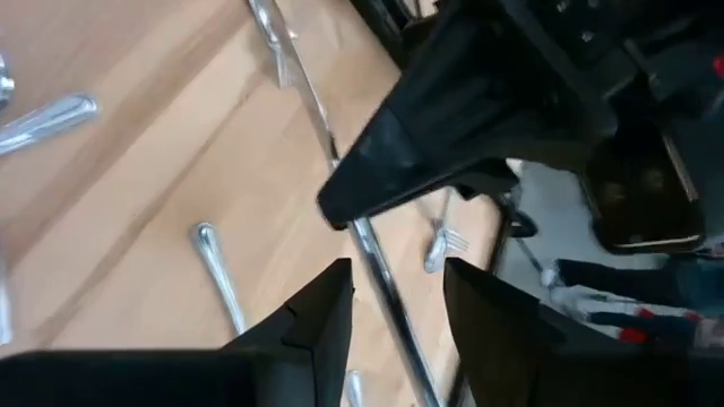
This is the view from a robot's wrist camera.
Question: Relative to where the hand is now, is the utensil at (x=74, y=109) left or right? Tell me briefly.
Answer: Left, as far as I can tell.

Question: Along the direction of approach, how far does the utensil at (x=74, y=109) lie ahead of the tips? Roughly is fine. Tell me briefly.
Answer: 174 mm forward.

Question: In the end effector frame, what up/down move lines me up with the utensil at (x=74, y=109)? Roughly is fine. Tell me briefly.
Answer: Estimate: 29 mm up.

